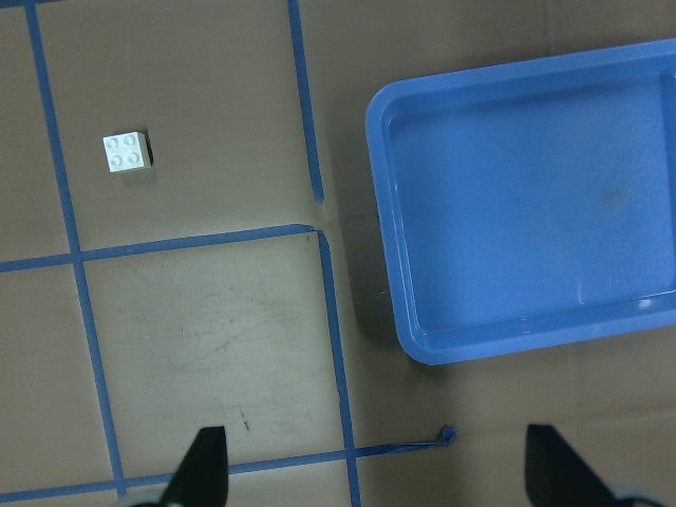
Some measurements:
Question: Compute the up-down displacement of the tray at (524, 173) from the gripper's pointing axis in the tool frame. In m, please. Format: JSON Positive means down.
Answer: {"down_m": -0.101}

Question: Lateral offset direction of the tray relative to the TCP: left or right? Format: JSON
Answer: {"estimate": "right"}

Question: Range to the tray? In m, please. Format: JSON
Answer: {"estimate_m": 0.479}

